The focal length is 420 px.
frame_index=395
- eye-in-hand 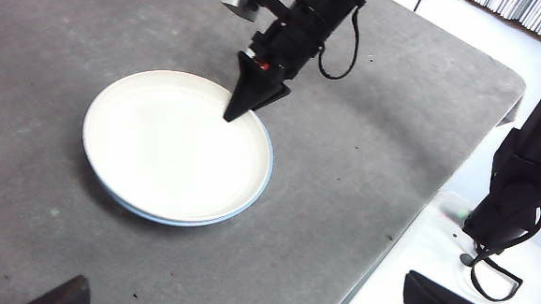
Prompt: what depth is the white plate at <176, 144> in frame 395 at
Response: ~20.3 inches.

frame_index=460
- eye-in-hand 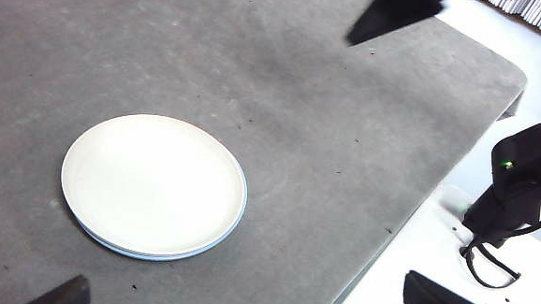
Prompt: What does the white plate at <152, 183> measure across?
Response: ~8.3 inches.

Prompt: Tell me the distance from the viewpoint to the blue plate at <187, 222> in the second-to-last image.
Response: ~17.6 inches.

